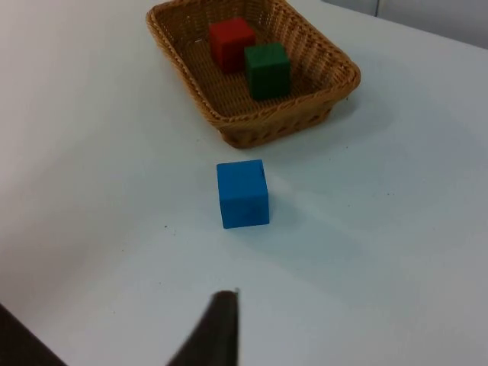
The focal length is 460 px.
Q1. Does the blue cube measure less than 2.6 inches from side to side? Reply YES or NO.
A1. YES

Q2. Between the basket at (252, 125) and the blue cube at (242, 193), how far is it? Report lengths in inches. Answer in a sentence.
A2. The vector from the blue cube to the basket has a length of 3.6 inches.

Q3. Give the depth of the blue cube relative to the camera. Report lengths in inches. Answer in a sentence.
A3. Along the camera's viewing axis, the blue cube is 17.8 inches out.

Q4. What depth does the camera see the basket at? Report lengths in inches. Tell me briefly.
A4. Measured from the camera, the basket is 19.9 inches away.

